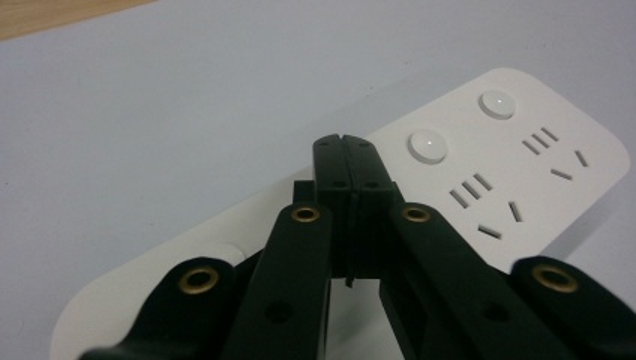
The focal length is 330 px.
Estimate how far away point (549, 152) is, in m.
0.127
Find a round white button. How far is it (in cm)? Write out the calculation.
Position in the image: (497, 105)
Edge pixels: (483, 93), (511, 115)
Size in the image = √((511 - 483)² + (115 - 93)²) = 36 px
True size ≈ 1.5 cm
Depth = focal length × true size / size in the image = 330 × 1.5 / 36 = 13.8 cm
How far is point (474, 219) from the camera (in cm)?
10.9
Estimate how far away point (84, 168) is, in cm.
14.6
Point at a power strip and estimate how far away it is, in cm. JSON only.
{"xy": [497, 155], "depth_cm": 12.5}
